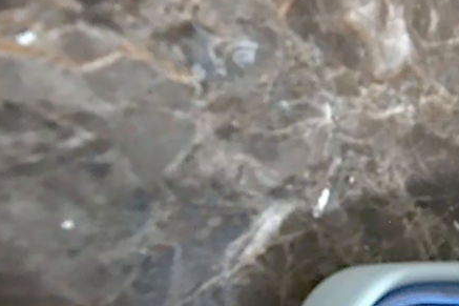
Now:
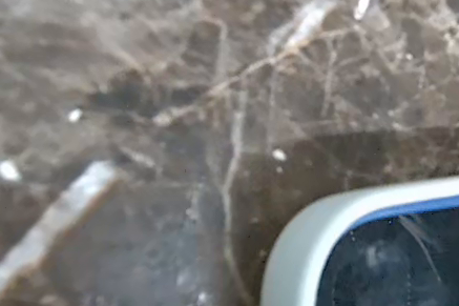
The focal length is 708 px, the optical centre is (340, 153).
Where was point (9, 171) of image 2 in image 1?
out of view
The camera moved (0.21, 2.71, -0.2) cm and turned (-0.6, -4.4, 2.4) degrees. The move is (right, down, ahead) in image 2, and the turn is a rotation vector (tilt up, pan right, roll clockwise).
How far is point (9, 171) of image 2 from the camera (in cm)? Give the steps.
Match in image 1: out of view, so can't triangulate
Depth by eye: about 8.1 cm
